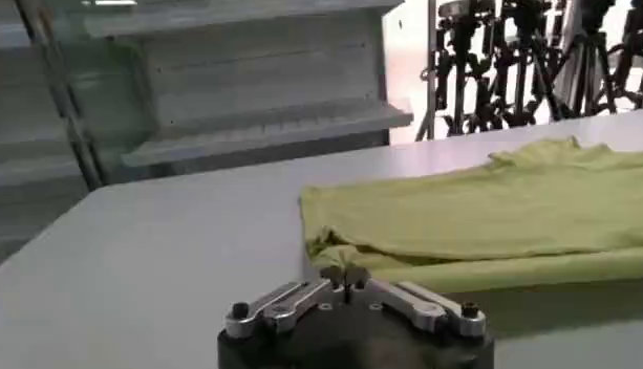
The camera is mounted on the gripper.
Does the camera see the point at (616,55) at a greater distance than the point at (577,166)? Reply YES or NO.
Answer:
YES
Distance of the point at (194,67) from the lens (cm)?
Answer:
The point at (194,67) appears at a camera distance of 130 cm.
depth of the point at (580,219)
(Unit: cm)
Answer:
In this image, the depth of the point at (580,219) is roughly 34 cm.
